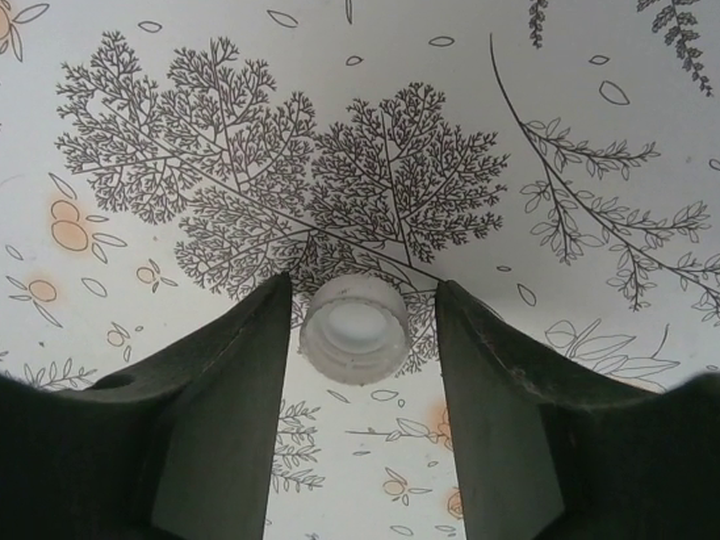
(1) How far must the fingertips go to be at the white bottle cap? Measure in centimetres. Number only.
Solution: 1.4
